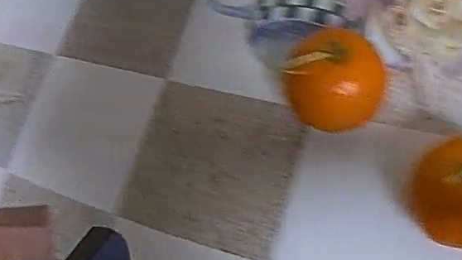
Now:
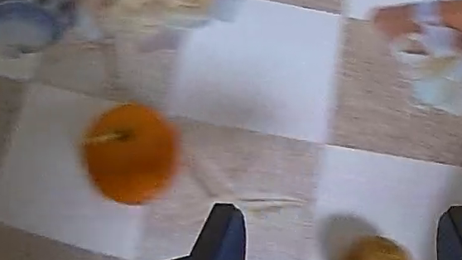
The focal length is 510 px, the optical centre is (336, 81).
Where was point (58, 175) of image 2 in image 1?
[364, 215]
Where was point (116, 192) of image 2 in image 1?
[447, 234]
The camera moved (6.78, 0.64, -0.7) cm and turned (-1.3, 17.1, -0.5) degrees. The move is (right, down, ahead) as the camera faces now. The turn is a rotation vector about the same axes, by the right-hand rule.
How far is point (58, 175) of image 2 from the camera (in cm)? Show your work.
Match in image 1: (364, 215)
Lens distortion: too large to triangulate
Depth ≈ 17.9 cm
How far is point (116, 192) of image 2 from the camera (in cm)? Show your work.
Match in image 1: (447, 234)
Lens distortion: too large to triangulate
Depth ≈ 16.3 cm
